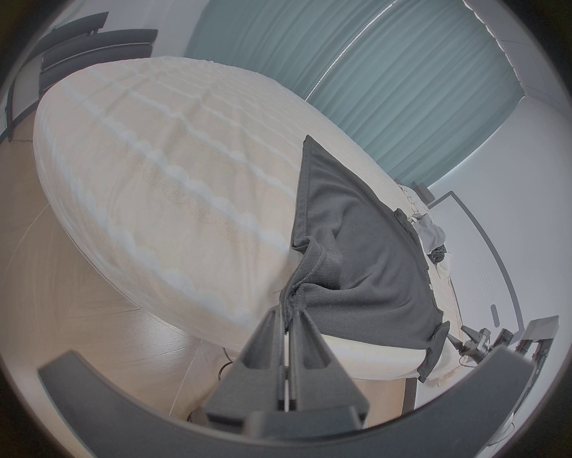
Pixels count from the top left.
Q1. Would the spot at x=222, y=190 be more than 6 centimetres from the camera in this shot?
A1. Yes.

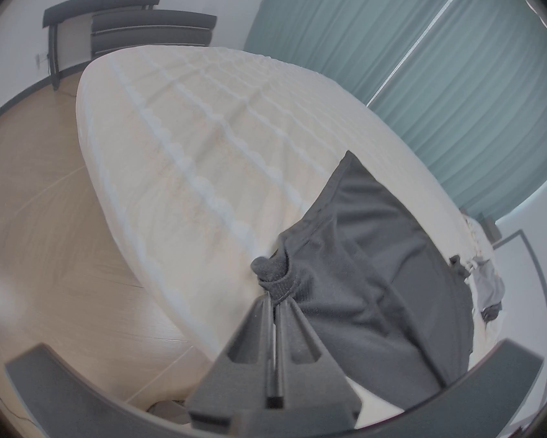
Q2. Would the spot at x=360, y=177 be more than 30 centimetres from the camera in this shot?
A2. No.

